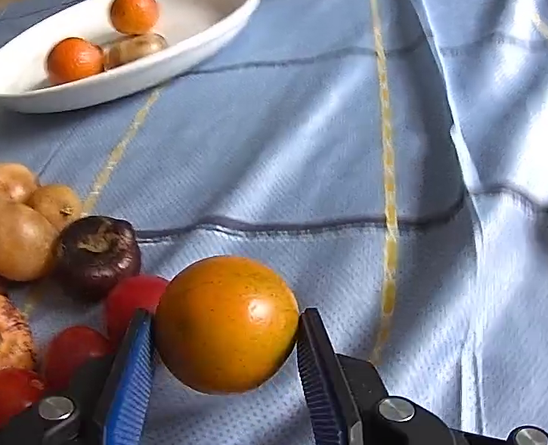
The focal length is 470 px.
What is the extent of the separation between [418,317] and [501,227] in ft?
0.17

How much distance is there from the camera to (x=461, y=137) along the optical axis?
215 mm

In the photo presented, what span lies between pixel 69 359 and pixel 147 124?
0.18 meters

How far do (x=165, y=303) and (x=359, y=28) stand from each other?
306 millimetres

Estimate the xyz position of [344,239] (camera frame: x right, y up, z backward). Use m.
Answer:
(0.029, -0.007, -0.192)

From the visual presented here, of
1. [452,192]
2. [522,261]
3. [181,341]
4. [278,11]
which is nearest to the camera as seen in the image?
[181,341]

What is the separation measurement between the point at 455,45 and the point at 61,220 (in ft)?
0.93

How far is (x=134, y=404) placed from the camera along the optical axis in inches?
3.47

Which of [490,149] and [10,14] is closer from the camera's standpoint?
[490,149]

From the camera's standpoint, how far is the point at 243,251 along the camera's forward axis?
19.7 centimetres

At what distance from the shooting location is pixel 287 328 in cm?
11.5

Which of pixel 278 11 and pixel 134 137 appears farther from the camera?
pixel 278 11

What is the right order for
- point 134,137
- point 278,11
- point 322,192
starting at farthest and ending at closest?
1. point 278,11
2. point 134,137
3. point 322,192

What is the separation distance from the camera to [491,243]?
0.530 ft

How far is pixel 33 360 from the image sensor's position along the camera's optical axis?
0.517 ft

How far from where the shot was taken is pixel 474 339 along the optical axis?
147 millimetres

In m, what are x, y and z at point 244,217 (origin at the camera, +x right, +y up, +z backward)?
(-0.013, 0.002, -0.210)

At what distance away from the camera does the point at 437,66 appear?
26.3 centimetres

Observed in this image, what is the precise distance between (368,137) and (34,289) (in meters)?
0.18

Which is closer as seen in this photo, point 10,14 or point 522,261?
point 522,261

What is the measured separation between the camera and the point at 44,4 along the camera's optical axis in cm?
64.9

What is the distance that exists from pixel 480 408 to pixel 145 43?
0.931ft

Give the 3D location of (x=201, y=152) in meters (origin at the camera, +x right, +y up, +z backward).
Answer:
(-0.040, 0.039, -0.255)
